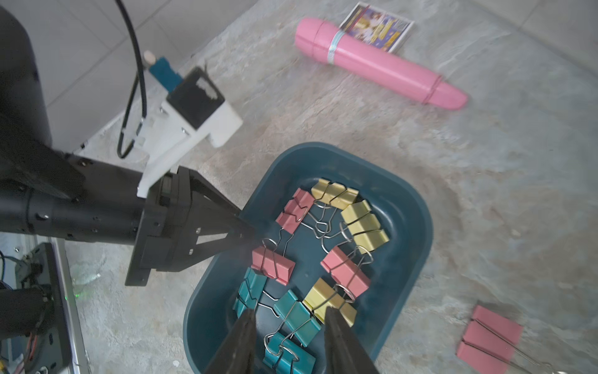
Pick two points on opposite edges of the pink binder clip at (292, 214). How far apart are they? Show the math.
Physical span ≈ 5.0 cm
Opposite edges: (283, 228), (308, 192)
Span in pixels = √((308 − 283)² + (228 − 192)²) = 44 px
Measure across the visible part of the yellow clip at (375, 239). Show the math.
Physical span ≈ 3.7 cm
Opposite edges: (357, 244), (388, 236)
Span in pixels = √((388 − 357)² + (244 − 236)²) = 32 px
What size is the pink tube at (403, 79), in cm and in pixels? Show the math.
Physical span ≈ 23.3 cm
Opposite edges: (297, 29), (462, 107)
Span in pixels = √((462 − 297)² + (107 − 29)²) = 183 px
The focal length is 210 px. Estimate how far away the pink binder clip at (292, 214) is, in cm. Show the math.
Distance from the camera = focal length × physical span ÷ span in pixels = 210 × 5.0 ÷ 44 = 23.9 cm
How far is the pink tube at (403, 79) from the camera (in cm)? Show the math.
Distance from the camera = focal length × physical span ÷ span in pixels = 210 × 23.3 ÷ 183 = 26.7 cm
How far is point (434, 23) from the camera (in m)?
0.29
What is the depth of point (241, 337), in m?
0.07
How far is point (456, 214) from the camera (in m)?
0.23
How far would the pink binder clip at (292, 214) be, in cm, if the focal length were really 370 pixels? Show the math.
Distance from the camera = focal length × physical span ÷ span in pixels = 370 × 5.0 ÷ 44 = 42.0 cm
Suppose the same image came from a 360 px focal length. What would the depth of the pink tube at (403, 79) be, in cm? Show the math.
Distance from the camera = focal length × physical span ÷ span in pixels = 360 × 23.3 ÷ 183 = 45.8 cm
